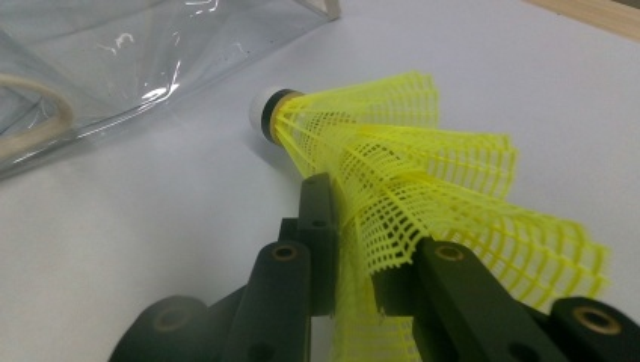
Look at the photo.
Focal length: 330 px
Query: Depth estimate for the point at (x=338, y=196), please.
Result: 9.8 cm
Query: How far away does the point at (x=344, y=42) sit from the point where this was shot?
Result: 21.5 cm
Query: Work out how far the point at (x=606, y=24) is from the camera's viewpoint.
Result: 26.2 cm
